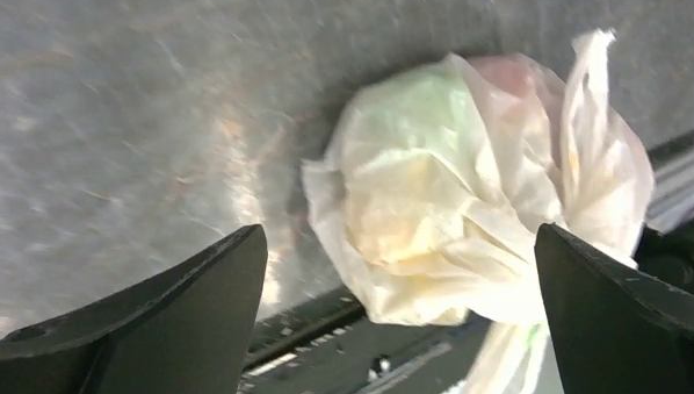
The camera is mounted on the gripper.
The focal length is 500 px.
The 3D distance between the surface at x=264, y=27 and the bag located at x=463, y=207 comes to 167 mm.
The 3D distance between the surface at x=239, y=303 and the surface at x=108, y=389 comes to 54 mm.
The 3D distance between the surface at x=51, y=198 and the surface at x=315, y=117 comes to 158 mm.
